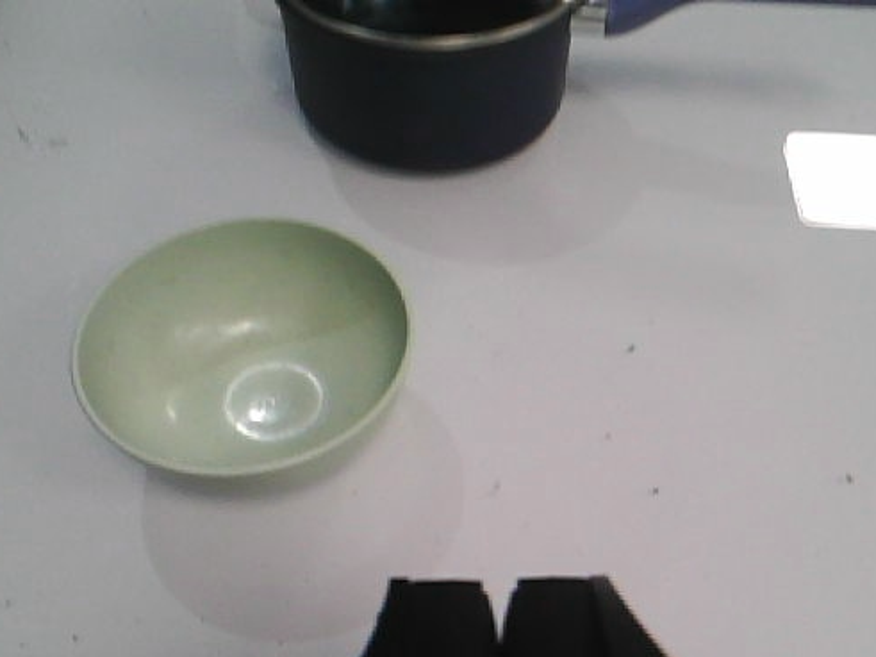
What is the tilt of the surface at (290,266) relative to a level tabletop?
76 degrees
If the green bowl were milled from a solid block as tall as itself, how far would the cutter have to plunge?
2.0 in
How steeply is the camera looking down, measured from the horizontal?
51 degrees
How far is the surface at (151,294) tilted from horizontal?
83 degrees
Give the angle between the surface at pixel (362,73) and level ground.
85 degrees
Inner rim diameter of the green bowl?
5.1 in
